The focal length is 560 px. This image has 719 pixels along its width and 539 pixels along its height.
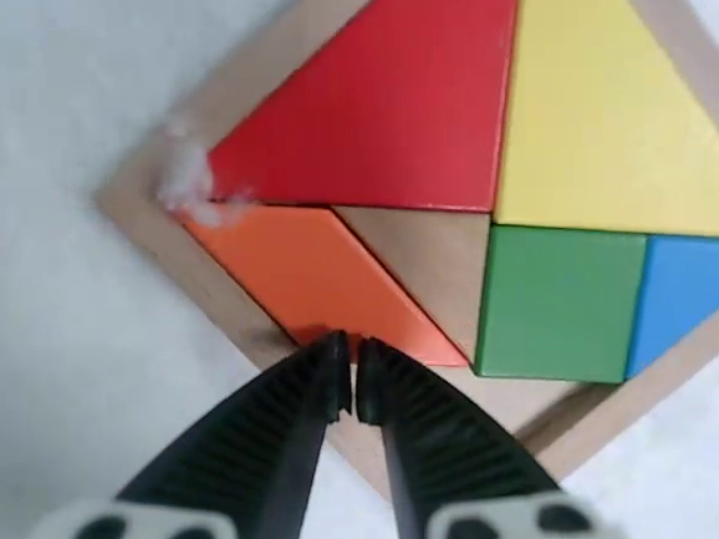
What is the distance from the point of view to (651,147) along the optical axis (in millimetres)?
128

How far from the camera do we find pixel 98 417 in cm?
14.2

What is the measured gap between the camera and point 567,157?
0.418 feet

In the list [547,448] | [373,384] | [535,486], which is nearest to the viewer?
[535,486]

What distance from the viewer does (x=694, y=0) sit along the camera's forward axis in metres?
0.135

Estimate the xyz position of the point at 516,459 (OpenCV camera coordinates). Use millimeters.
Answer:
(25, 30, 90)

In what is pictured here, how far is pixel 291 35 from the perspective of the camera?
0.396ft

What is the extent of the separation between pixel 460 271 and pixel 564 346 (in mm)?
32

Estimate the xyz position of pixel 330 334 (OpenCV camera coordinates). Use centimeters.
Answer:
(-0.7, 1.5, 12.9)

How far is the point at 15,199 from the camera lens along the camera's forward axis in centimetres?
12.9

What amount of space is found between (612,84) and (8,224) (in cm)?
14.0

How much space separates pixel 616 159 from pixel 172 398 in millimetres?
120

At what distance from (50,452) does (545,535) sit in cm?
12.3

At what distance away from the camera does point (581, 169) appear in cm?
12.8

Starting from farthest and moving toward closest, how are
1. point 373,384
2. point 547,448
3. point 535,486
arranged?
1. point 547,448
2. point 373,384
3. point 535,486

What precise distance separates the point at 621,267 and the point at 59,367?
0.137 meters

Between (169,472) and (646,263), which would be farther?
(646,263)

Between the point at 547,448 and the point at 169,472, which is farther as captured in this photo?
the point at 547,448

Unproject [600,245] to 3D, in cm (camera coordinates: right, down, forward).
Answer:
(5.6, -0.6, 13.2)

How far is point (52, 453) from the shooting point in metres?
0.143

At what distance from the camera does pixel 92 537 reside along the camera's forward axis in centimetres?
7.3

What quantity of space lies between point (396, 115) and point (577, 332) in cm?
6.8

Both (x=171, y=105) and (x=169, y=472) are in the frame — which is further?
(x=171, y=105)
